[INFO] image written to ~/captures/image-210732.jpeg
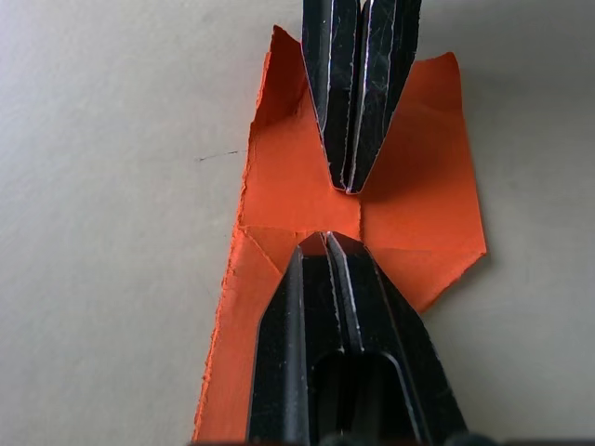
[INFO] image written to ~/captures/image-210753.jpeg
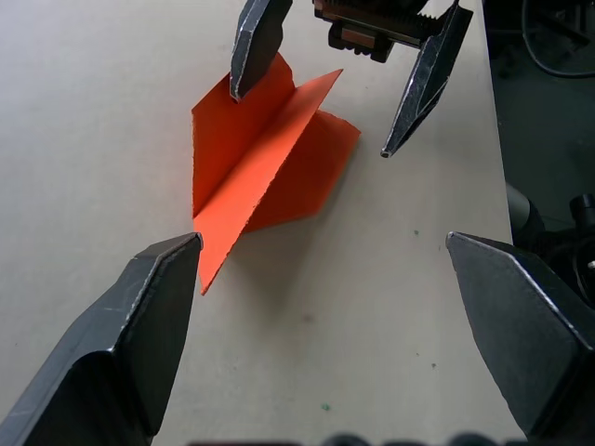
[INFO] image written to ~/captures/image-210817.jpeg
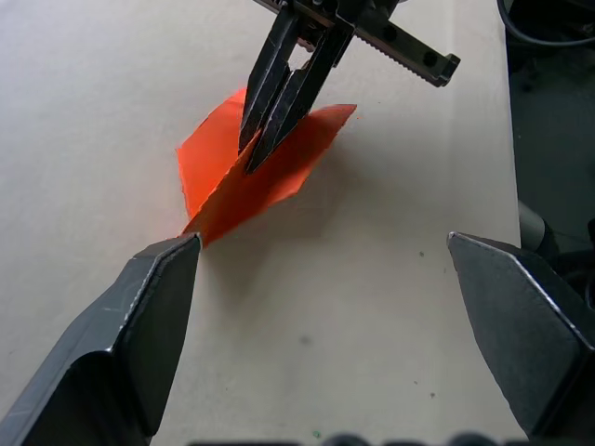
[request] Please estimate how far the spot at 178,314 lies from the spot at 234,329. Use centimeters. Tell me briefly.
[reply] Close to 8.1cm.
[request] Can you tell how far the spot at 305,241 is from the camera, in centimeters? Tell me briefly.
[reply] Its depth is about 18.7cm.
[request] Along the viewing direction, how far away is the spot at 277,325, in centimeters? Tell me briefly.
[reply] 16.3cm.
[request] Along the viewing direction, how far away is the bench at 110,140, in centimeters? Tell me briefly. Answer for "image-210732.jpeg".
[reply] The bench at 110,140 sits about 12.7cm away.
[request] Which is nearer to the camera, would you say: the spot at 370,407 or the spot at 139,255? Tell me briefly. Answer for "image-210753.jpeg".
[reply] The spot at 139,255 is nearer the lens.
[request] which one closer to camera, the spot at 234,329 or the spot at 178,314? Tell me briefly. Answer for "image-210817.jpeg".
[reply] The closer one is the spot at 178,314.
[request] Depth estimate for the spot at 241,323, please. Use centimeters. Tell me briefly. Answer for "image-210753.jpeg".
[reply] Around 15.8cm.
